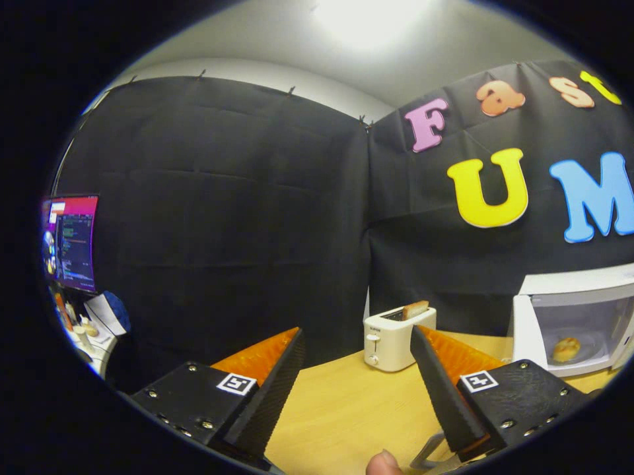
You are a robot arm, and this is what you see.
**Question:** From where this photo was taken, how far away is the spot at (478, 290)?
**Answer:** 54.9 cm

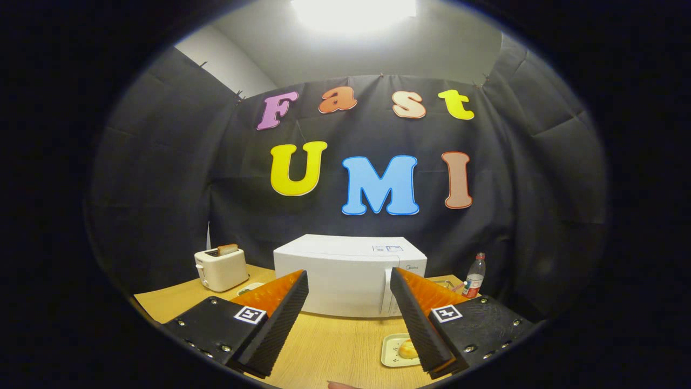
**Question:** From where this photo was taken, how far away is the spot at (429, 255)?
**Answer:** 69.6 cm

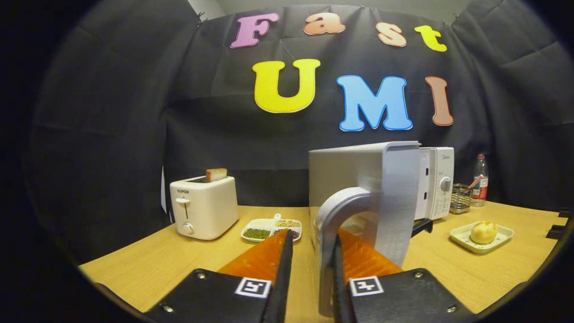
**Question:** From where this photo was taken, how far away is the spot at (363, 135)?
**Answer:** 75.3 cm

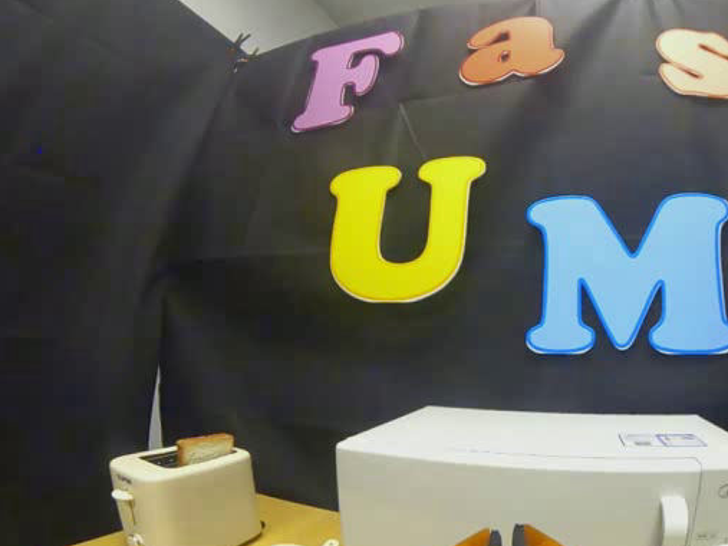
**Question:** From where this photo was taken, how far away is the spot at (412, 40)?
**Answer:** 103.3 cm

